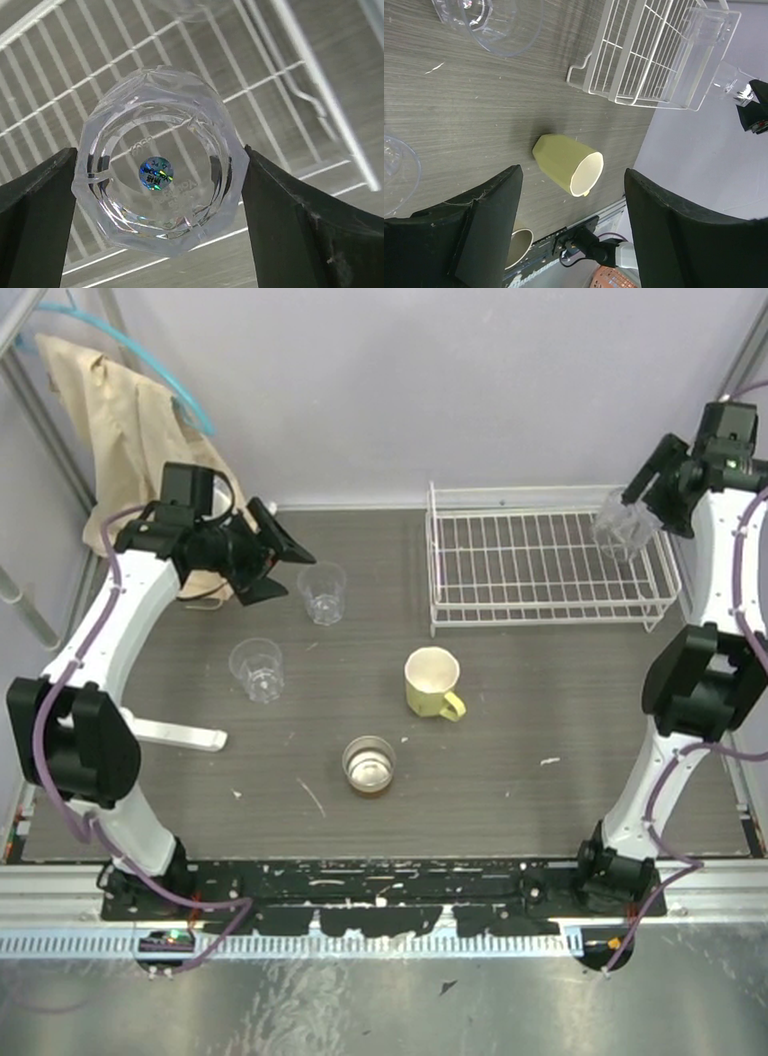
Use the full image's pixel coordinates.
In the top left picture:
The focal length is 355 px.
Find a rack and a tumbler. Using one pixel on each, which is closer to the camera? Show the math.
Rack: at (26, 112), depth ≈ 44.2 cm
Tumbler: at (155, 166), depth ≈ 13.9 cm
Comparison: 13.9 < 44.2
Closer to the camera: tumbler
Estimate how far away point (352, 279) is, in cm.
6.0
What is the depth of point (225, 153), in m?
0.131
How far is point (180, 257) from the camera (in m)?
0.403
